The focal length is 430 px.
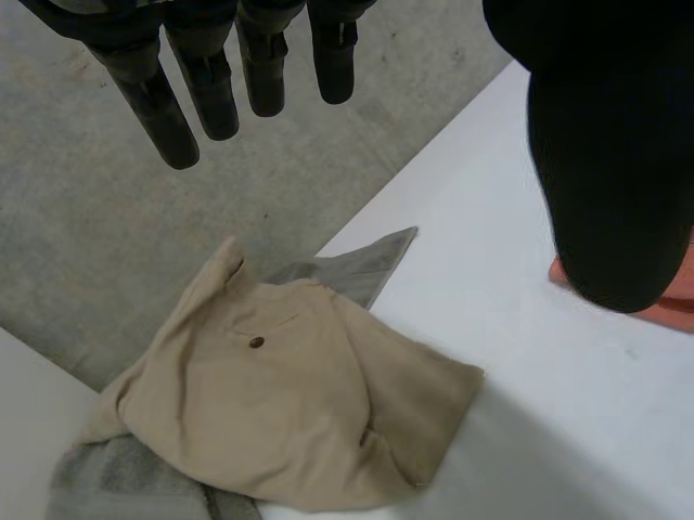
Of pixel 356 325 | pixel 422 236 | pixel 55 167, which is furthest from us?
pixel 55 167

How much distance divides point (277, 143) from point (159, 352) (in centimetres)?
37.9

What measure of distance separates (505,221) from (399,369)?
0.554 feet

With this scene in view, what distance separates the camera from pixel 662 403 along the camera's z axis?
19.3 cm

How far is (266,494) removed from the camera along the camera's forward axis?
0.299 metres

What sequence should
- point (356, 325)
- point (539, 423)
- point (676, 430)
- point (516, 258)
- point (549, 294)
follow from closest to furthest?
1. point (676, 430)
2. point (539, 423)
3. point (549, 294)
4. point (516, 258)
5. point (356, 325)

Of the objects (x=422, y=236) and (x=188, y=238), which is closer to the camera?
(x=422, y=236)

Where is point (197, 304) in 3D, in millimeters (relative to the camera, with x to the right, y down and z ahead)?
(-149, 41, 421)

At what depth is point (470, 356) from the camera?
0.291 meters

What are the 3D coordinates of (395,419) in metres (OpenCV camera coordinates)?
(0.031, 0.104, 0.283)

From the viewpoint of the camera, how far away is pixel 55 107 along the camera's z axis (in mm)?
543

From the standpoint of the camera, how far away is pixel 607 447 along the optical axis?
0.638ft

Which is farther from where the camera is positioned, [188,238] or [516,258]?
[188,238]

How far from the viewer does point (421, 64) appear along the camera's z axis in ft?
2.282

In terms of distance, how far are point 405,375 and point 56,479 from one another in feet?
1.173

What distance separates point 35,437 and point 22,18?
49.9cm

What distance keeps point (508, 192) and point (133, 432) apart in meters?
0.398

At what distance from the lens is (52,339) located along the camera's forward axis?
1.944ft

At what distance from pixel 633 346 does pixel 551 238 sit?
0.120 meters

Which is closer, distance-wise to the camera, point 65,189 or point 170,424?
point 170,424

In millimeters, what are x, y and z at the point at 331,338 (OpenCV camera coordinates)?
(-15, 69, 391)

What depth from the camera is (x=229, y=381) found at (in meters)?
0.364

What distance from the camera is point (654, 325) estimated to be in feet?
0.729
